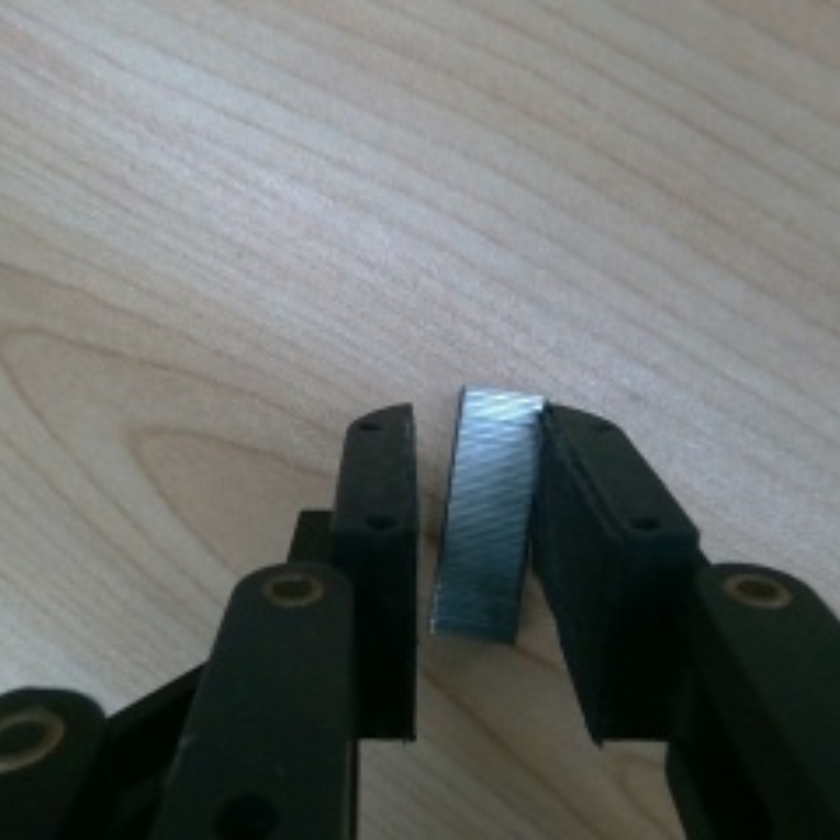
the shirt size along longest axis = no shirt in view
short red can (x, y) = not found
